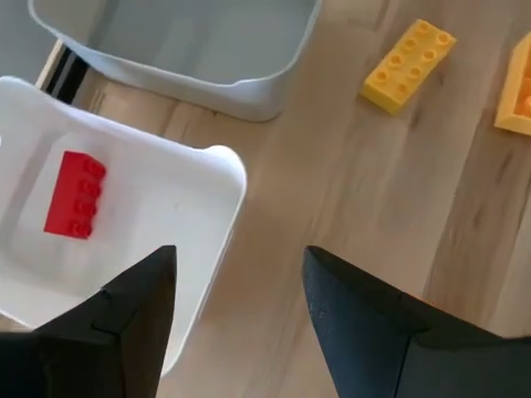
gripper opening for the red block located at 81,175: 0.034 metres
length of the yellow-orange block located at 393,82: 0.067 metres
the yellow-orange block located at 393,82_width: 0.031 metres
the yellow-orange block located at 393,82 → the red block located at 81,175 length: 0.238 metres
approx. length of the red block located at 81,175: 0.063 metres
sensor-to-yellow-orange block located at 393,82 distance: 0.255 metres
